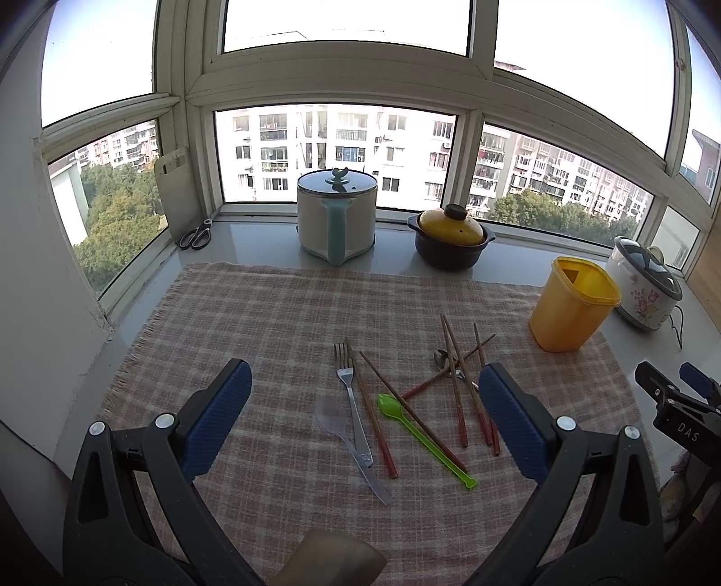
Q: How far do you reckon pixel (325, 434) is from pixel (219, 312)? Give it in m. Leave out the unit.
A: 0.278
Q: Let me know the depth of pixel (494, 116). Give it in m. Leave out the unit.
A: 0.509
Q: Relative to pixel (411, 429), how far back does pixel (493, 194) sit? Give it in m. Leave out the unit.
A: 0.382
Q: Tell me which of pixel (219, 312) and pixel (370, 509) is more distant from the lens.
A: pixel (219, 312)
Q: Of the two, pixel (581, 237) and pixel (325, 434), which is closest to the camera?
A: pixel (325, 434)
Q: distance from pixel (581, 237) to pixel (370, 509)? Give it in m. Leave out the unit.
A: 1.001
